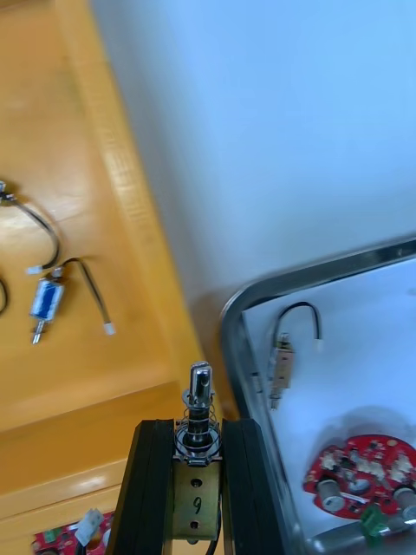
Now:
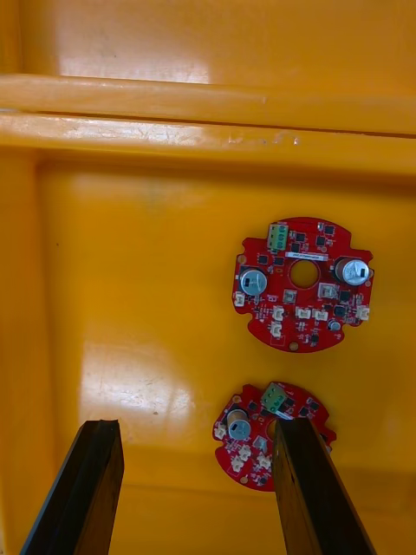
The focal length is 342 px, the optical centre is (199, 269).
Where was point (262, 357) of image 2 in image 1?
out of view
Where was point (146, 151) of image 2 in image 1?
out of view
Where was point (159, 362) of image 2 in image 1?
out of view
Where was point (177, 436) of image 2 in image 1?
out of view
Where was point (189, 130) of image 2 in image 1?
out of view
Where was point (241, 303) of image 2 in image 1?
out of view
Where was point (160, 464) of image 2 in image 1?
out of view
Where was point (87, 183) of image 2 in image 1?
out of view
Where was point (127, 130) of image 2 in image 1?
out of view
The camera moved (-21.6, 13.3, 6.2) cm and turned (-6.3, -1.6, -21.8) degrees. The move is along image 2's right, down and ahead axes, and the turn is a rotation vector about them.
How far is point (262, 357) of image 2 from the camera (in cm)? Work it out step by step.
In image 1: out of view, so can't triangulate
Depth ~ 25.3 cm
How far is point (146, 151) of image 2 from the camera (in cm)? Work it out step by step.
In image 1: out of view, so can't triangulate
Depth ~ 15.9 cm
